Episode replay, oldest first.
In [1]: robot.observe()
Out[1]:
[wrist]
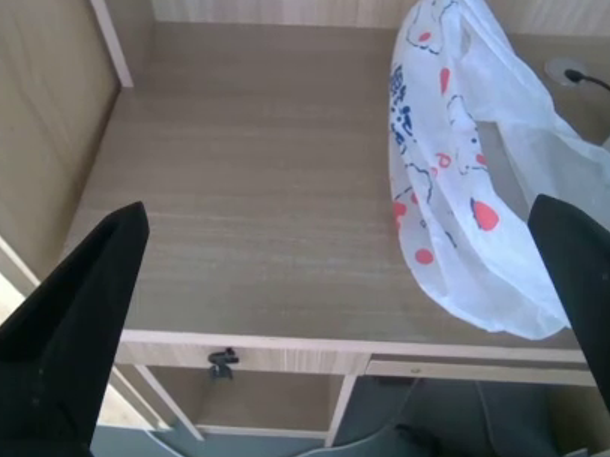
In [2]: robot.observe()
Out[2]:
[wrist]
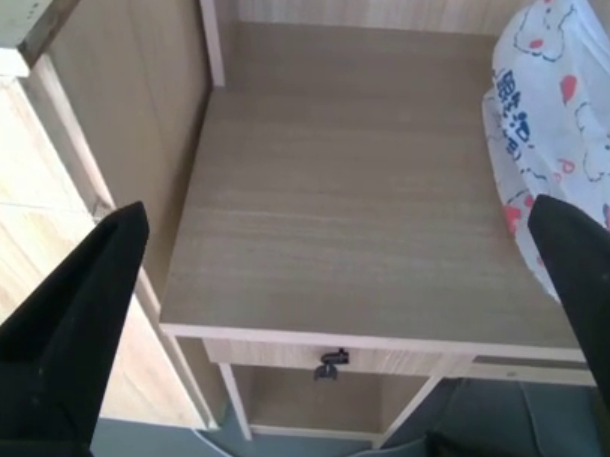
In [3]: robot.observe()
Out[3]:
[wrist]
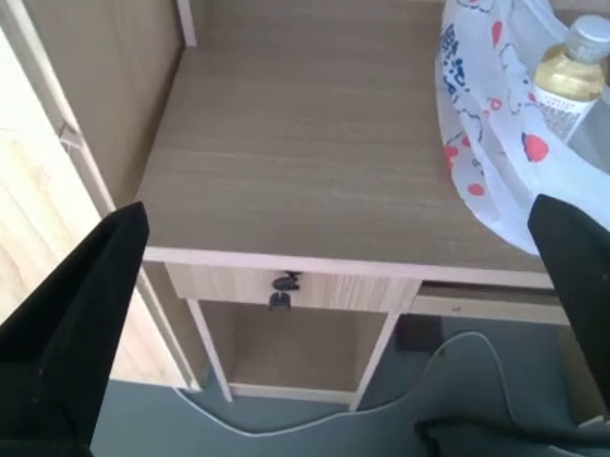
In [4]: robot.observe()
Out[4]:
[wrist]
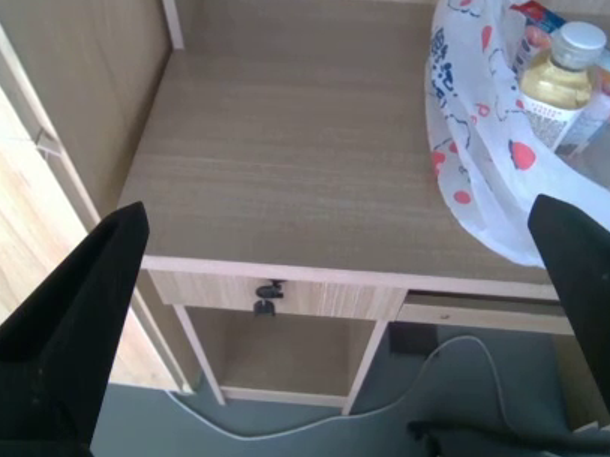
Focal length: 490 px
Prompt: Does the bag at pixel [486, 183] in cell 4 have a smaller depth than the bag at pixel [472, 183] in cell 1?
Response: no

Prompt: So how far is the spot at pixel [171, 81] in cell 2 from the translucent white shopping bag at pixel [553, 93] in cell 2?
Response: approx. 360 millimeters

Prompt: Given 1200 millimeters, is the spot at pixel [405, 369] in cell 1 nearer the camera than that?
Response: yes

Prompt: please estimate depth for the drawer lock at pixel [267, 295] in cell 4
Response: approx. 518 millimeters

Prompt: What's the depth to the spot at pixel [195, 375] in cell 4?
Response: approx. 1044 millimeters

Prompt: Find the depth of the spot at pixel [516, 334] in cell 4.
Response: approx. 1200 millimeters

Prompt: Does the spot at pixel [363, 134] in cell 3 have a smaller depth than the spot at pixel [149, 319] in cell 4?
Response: yes

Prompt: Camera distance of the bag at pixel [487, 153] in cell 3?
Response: approx. 498 millimeters

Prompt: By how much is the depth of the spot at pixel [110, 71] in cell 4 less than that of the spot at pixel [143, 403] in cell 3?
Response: 546 millimeters

